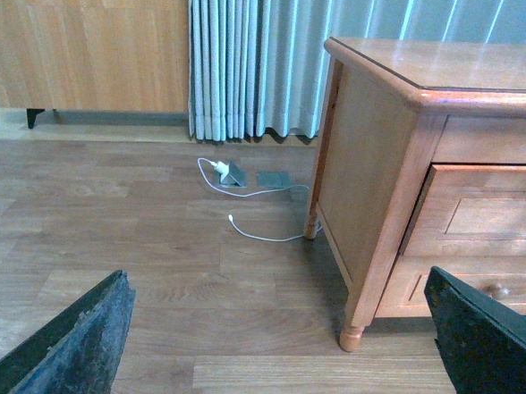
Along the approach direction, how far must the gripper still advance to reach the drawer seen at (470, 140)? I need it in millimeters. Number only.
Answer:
339
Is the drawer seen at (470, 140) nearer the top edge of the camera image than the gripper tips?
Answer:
yes
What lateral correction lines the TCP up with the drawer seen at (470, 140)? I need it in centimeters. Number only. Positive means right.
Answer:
+27.3
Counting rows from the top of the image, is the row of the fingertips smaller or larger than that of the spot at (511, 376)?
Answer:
smaller
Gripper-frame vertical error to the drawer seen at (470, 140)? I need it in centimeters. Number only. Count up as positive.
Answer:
-7.2
